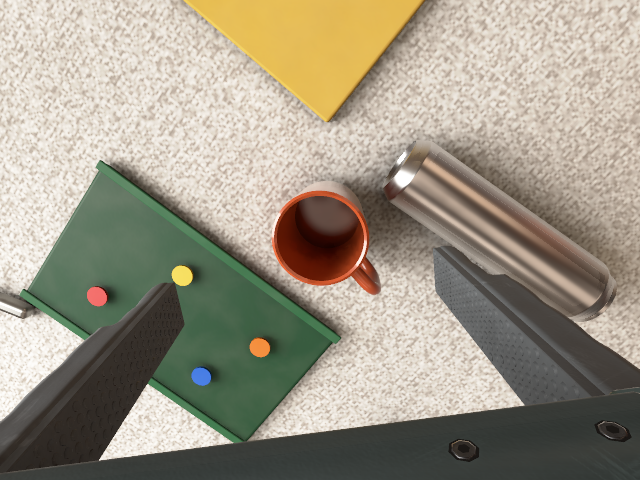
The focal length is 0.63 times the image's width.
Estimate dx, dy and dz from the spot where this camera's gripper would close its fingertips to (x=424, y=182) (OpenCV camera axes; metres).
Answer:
(0.093, -0.071, 0.130)

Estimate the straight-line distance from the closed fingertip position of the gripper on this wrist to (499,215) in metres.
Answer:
0.211

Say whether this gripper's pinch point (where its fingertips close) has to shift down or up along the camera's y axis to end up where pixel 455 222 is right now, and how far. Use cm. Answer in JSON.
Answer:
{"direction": "up", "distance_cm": 3.8}

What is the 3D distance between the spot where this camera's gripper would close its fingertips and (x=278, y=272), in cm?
22.9

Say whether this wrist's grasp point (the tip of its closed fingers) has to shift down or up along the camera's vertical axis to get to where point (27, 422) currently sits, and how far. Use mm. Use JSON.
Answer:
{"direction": "down", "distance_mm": 23}

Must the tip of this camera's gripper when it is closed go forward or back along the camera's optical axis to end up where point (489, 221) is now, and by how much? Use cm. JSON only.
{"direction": "forward", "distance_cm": 13.4}

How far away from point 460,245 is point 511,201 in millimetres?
56

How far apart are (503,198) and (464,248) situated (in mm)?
53

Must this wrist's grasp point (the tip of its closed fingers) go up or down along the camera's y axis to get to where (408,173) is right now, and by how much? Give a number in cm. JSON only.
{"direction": "up", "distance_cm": 7.9}

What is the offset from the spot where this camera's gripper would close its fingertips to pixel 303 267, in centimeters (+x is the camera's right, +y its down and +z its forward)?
(-0.7, 0.0, 13.9)

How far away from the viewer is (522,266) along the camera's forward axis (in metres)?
0.350

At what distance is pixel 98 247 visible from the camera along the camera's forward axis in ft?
1.410

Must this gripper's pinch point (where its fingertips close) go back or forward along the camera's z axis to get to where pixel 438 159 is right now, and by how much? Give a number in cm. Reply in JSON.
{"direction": "forward", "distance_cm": 13.3}

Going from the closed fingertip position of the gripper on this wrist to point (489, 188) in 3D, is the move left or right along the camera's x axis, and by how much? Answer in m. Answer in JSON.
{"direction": "right", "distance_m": 0.151}

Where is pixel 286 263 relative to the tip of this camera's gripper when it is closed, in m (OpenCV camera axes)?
(-0.020, -0.005, 0.119)

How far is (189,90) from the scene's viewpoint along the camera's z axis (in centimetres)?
39.5

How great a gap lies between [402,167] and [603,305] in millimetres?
214

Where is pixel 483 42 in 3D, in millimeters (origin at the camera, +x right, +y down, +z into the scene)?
(147, -177, 367)

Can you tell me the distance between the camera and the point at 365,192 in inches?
15.99

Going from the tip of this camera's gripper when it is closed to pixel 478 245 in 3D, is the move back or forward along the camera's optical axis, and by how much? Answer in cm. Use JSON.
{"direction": "forward", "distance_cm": 14.5}
